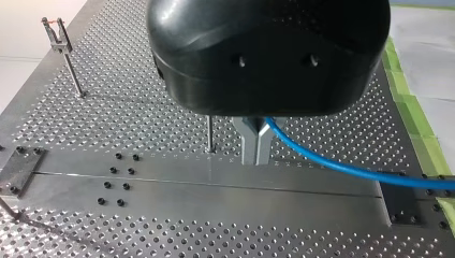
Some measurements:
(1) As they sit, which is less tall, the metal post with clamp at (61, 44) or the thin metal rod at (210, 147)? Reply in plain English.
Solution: It's the thin metal rod.
